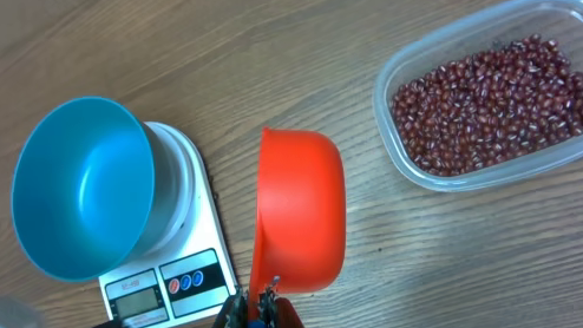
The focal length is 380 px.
depth at the spot at pixel (83,31): 50 cm
the spot at pixel (462,99) observed depth: 31 cm
the spot at pixel (362,326) distance from lens: 34 cm
the spot at pixel (53,64) depth (from camera): 51 cm
camera-to-spot at pixel (20,223) distance: 35 cm
less depth (the spot at pixel (475,262) vs the spot at pixel (176,241)): the spot at pixel (475,262)
est. distance the spot at pixel (462,99) to the spot at pixel (20,223): 41 cm
